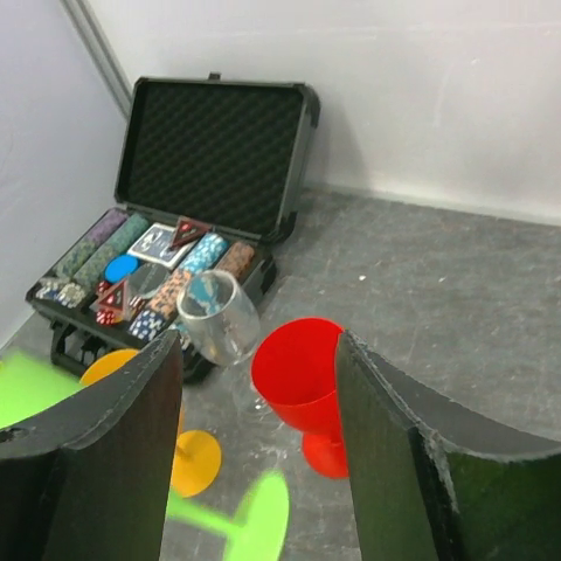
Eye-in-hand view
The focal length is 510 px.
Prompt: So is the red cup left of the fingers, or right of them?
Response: right

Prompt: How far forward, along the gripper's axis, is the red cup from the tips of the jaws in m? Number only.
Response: 0.152

